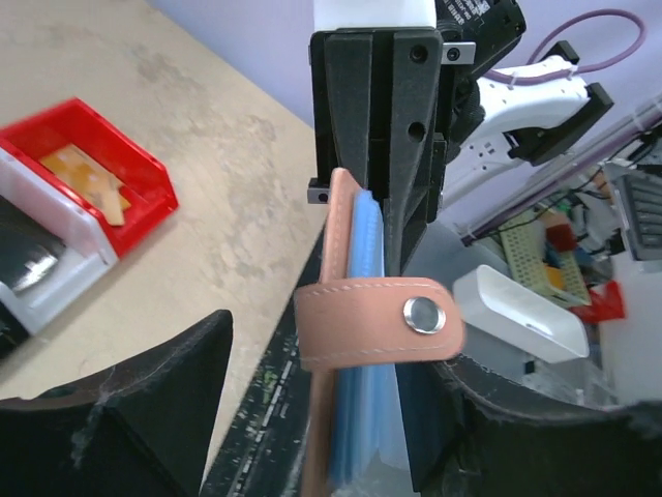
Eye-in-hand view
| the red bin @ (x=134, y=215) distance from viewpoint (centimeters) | 56.1 |
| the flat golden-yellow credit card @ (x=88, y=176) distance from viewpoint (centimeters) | 54.8 |
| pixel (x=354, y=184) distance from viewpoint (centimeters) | 13.7 |
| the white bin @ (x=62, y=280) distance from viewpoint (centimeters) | 43.8 |
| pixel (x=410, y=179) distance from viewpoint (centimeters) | 17.6 |
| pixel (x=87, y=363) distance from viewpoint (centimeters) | 45.0 |
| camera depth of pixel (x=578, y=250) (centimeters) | 138.5 |
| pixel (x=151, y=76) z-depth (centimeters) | 70.5 |
